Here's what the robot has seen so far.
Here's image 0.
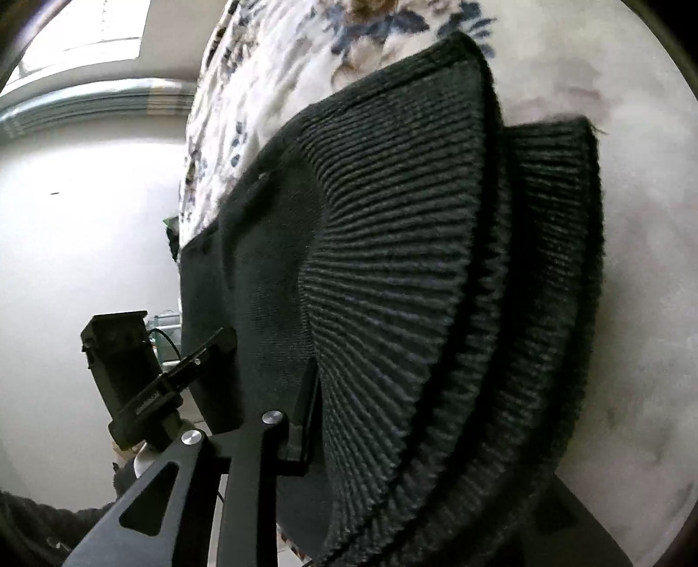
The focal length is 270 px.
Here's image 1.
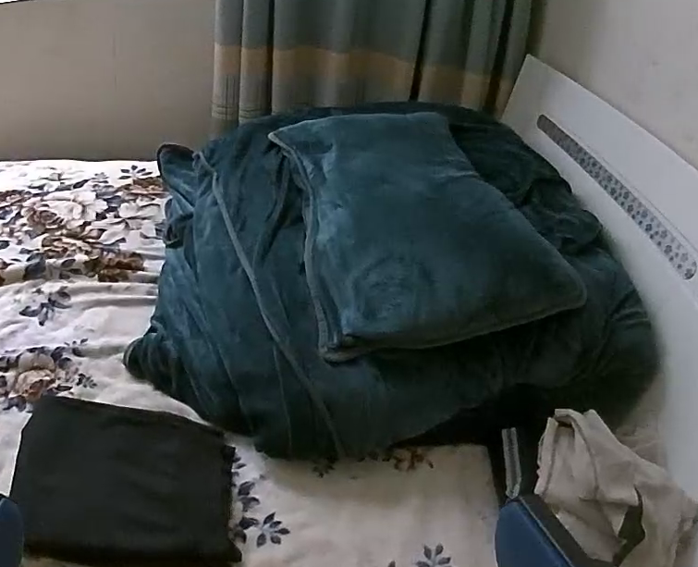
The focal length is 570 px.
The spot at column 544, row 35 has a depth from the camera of 5.5 feet.
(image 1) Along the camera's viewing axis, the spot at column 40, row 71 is 5.9 feet out.
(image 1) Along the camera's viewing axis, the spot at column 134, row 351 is 3.5 feet out.
